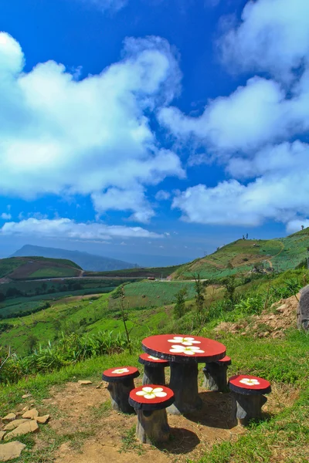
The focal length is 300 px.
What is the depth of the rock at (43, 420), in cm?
492.6
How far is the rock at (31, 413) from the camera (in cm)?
512.5
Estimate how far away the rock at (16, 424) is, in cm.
477.7
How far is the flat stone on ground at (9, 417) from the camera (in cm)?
509.4
